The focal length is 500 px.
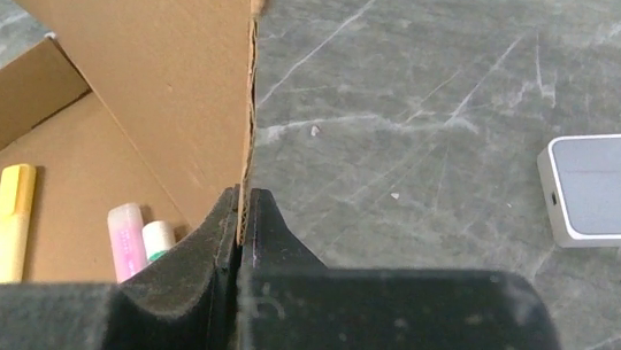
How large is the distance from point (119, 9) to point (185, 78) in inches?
2.24

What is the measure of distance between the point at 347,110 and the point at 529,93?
13.5 centimetres

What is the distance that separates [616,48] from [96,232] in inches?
16.23

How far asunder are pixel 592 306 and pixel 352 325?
34.7 cm

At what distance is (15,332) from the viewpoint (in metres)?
0.031

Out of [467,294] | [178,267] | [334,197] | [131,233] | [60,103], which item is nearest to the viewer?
[467,294]

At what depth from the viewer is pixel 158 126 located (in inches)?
8.96

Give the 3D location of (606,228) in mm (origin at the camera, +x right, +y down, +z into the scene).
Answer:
(180, 32, 322)

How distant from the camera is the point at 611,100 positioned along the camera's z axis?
1.235 feet

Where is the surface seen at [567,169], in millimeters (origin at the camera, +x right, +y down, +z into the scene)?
(165, -4, 337)

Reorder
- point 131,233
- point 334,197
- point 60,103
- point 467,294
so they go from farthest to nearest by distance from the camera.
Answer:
point 60,103, point 334,197, point 131,233, point 467,294

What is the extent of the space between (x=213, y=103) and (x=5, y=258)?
0.848 ft

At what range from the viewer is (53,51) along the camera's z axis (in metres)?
0.356

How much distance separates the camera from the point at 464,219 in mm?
350

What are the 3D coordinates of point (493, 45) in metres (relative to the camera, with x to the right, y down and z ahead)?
(0.143, -0.103, 0.399)

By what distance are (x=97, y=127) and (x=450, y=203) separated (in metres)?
0.273

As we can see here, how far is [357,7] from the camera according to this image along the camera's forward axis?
42.0 centimetres

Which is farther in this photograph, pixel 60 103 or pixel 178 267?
pixel 60 103

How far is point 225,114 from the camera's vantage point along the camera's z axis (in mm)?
161

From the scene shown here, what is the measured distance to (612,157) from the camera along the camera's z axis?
338 mm

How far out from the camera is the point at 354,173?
0.366m

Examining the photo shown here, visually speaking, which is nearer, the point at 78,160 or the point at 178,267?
the point at 178,267

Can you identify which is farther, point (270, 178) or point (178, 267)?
point (270, 178)
